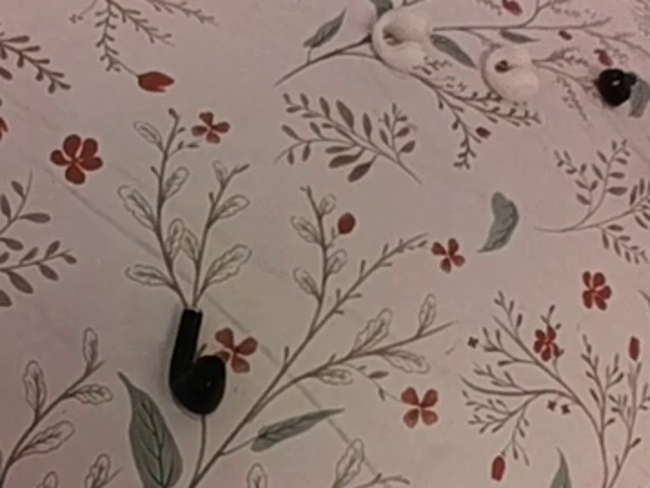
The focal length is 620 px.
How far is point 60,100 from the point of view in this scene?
7.52 inches

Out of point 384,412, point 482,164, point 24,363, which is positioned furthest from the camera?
point 482,164

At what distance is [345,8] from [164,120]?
0.093 meters

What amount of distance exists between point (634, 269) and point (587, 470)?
0.089 meters

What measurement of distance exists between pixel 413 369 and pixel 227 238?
0.237 feet

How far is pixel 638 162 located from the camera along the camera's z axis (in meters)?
0.266

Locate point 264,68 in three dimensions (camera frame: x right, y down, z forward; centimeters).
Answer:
(-2.1, -6.4, 21.9)

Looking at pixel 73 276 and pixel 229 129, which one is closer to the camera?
pixel 73 276

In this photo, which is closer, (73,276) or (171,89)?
(73,276)

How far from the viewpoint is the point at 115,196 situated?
0.186 m

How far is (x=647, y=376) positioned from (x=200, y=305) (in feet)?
0.584

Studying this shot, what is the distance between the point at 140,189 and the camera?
18.9 centimetres

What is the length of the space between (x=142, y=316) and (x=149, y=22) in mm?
110

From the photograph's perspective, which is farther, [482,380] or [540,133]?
[540,133]

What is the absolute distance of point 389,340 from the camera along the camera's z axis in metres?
0.197

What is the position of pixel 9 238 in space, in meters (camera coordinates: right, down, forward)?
(-0.095, -0.003, 0.171)

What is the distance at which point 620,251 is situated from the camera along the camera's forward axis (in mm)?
242

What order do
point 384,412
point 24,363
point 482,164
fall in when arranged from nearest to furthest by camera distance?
point 24,363 → point 384,412 → point 482,164

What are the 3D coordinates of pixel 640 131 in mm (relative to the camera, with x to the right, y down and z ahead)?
(154, -57, 275)

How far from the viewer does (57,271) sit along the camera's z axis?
0.565ft

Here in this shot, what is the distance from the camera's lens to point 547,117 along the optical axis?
25.5 centimetres

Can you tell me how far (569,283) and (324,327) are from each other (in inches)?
4.03

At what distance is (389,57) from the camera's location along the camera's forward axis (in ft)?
0.758
